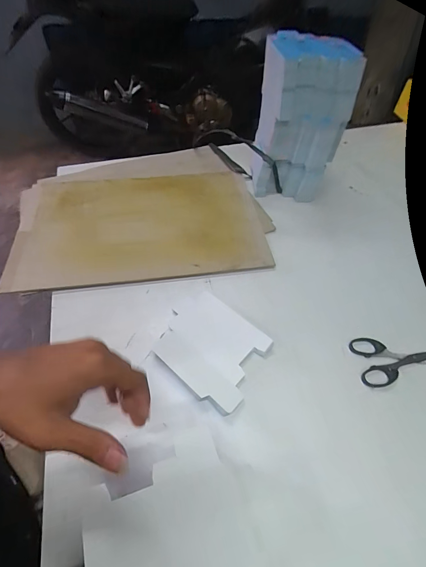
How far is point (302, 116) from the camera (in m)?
0.488
